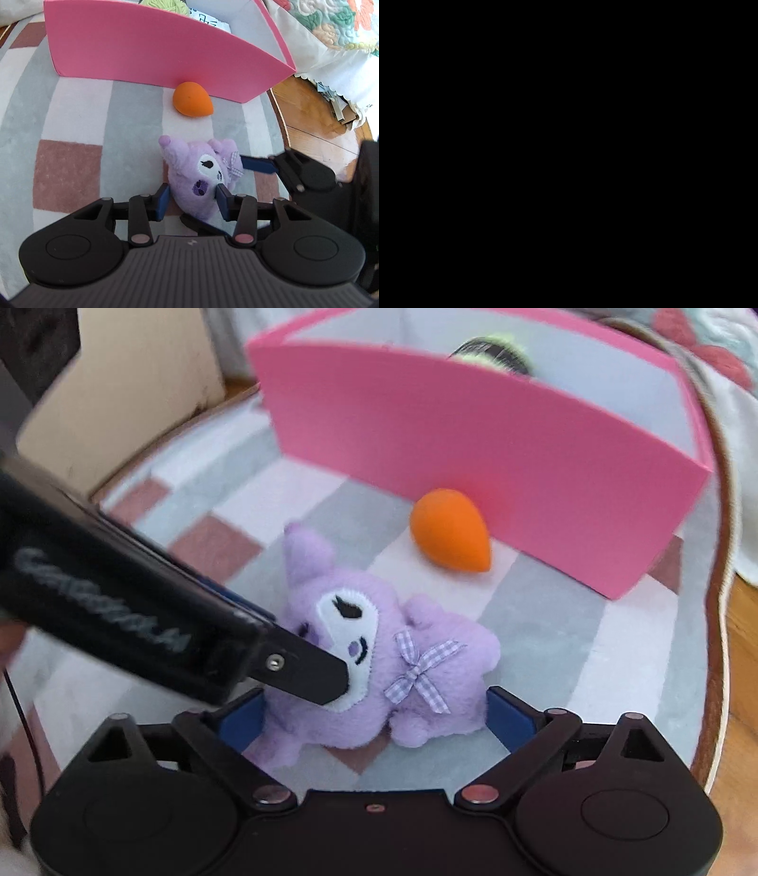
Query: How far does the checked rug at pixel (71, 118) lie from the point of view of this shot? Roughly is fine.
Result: 0.15 m
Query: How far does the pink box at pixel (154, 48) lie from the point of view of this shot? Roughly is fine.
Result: 0.15 m
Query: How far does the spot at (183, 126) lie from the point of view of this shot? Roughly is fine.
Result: 0.21 m
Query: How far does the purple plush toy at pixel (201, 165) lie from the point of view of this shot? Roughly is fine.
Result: 0.15 m
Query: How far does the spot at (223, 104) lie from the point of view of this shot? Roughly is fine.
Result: 0.26 m
